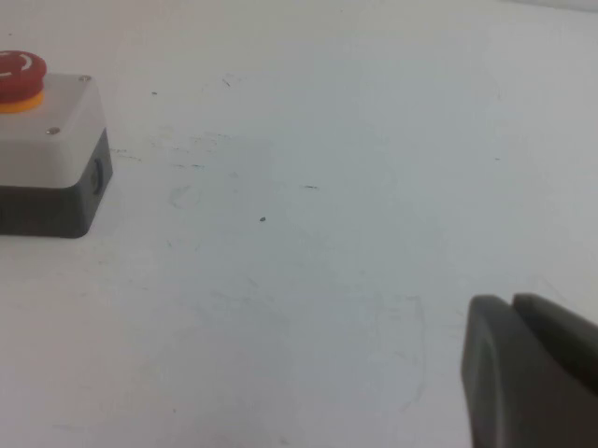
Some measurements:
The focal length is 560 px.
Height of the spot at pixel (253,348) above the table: 0.000 metres.
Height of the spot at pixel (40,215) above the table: 0.017 metres.
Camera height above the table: 0.221 metres.
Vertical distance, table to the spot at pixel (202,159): 0.000 metres.
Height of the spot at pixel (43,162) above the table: 0.053 metres.
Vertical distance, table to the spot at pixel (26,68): 0.090 metres.
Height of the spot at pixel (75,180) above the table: 0.041 metres.
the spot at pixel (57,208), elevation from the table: 0.022 metres.
